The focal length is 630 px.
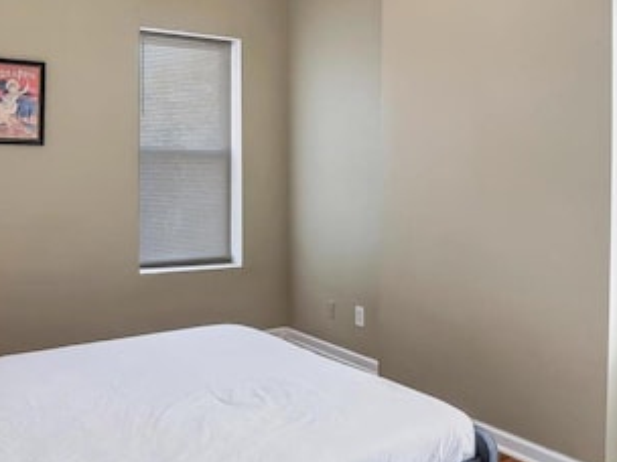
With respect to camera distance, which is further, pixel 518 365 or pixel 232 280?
pixel 232 280

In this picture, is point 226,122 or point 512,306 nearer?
point 512,306

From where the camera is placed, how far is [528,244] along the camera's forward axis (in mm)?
2858

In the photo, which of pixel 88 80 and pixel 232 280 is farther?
pixel 232 280

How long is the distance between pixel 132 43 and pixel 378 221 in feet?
6.33

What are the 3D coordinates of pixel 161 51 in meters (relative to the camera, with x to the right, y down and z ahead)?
(-1.00, -1.21, 4.12)

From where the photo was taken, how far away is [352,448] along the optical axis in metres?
1.94

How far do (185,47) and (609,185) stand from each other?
2.83m

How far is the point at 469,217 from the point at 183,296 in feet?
6.77

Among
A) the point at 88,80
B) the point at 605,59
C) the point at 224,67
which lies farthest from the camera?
the point at 224,67

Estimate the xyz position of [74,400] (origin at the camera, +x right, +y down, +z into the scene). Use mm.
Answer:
(-831, 595, 2207)

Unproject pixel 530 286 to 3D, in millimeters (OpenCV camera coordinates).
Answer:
(952, 235, 2861)

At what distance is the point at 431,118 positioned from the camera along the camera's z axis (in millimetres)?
3247

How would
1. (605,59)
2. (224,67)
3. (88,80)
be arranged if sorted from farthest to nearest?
(224,67), (88,80), (605,59)

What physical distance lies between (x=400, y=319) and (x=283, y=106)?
190cm

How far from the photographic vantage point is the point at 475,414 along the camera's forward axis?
314 cm

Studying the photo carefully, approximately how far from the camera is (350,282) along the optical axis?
13.9ft

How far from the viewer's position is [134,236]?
402 centimetres

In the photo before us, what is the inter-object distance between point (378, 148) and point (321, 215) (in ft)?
2.34

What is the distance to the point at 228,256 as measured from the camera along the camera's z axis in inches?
180

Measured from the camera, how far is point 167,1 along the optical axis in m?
4.02

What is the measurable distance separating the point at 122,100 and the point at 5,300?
1410mm

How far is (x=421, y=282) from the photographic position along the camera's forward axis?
337cm
